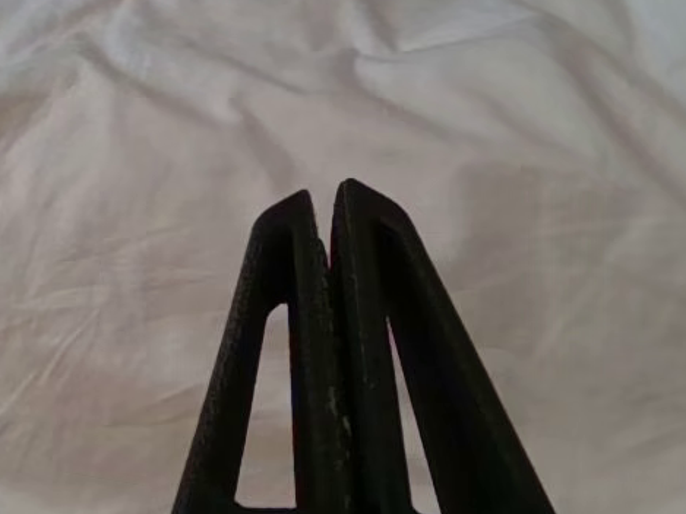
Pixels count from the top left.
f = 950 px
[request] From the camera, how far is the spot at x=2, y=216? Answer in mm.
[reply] 341
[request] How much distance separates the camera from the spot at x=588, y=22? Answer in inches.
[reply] 16.6
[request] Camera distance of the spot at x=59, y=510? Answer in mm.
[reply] 329
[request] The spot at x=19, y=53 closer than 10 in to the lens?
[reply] Nope.
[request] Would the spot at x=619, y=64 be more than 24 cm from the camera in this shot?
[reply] Yep.
